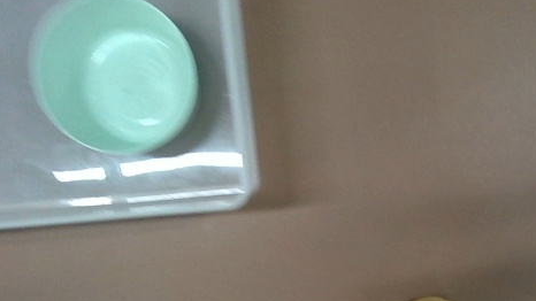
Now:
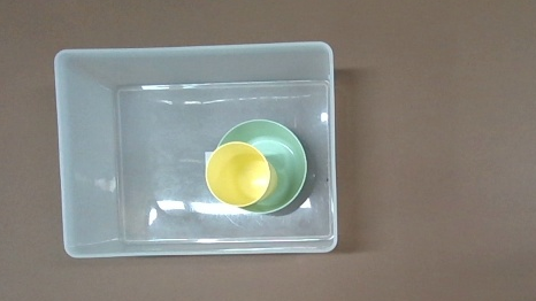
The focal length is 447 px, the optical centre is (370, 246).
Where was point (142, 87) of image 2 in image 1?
out of view
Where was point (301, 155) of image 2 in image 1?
[185, 55]
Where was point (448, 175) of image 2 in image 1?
[420, 80]
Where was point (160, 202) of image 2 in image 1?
out of view
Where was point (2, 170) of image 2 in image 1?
out of view
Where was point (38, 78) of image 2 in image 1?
out of view
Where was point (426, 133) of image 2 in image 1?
[383, 16]
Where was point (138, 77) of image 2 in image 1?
out of view
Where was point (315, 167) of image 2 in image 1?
[215, 78]
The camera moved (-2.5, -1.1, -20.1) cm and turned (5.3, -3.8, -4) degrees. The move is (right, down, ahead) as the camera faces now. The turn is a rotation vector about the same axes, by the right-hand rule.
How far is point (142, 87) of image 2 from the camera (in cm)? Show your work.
Same point in image 1: out of view, so can't triangulate
Estimated depth: about 60.3 cm
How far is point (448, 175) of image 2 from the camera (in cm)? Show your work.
Same point in image 1: (420, 80)
Lens distortion: small
Without the rotation = (420, 80) rotated by (-5.3, 3.8, 4) degrees = (458, 129)
Disparity in y = 129 - 175 = -46 px
Pixels from centre = 129 - 246 = -117 px
Depth = (focal length * move down - pixels from centre * move ahead) / disparity = (447 * (-1.1) - (-117) * (-20.1)) / (-46) = (-491.7 - 2351.7) / (-46) = -2843.4 / (-46) = 61.8 cm
